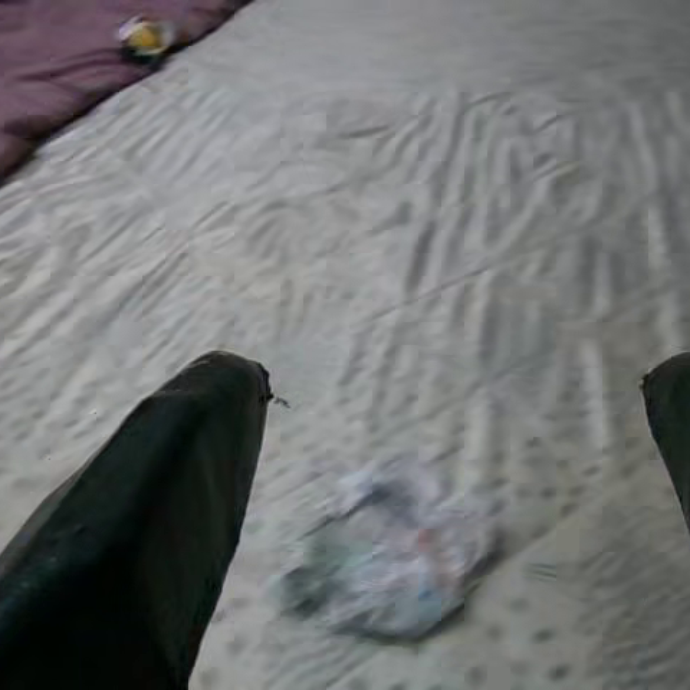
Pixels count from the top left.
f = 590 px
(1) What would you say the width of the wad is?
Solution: 7.6 cm
